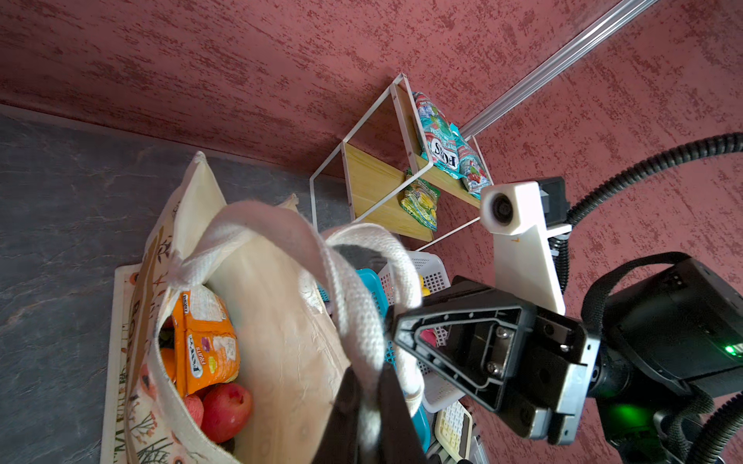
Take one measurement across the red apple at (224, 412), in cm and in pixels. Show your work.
Physical span ~ 5.8 cm
Edges: (204, 398), (244, 425)
Span in the image = sqrt((244 - 204)**2 + (425 - 398)**2) = 48 px
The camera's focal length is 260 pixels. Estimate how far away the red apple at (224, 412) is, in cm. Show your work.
Depth = focal length * physical span / span in the image = 260 * 5.8 / 48 = 31.4 cm
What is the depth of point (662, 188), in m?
0.54
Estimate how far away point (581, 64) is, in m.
0.63
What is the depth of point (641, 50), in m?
0.56
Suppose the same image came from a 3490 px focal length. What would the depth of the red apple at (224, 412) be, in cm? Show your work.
Depth = focal length * physical span / span in the image = 3490 * 5.8 / 48 = 421.7 cm
